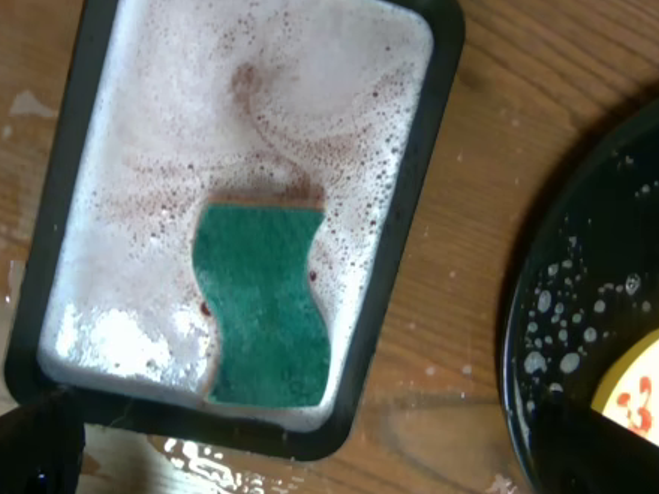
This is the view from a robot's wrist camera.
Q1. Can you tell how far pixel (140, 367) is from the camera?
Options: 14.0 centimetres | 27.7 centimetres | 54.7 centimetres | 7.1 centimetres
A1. 27.7 centimetres

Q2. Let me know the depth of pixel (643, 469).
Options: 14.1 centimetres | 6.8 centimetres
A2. 6.8 centimetres

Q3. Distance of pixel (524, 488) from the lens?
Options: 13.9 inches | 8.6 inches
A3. 13.9 inches

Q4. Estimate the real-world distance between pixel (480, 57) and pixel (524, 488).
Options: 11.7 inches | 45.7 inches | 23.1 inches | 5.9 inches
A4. 11.7 inches

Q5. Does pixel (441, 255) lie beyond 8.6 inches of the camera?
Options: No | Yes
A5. Yes

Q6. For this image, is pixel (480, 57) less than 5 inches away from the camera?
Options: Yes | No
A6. No

